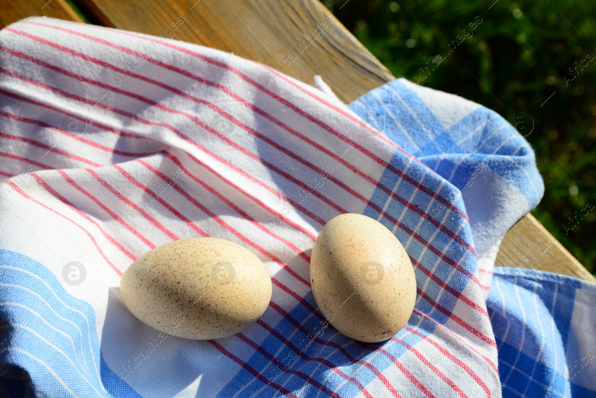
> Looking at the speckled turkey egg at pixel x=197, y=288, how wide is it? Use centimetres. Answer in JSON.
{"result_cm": 4.2}
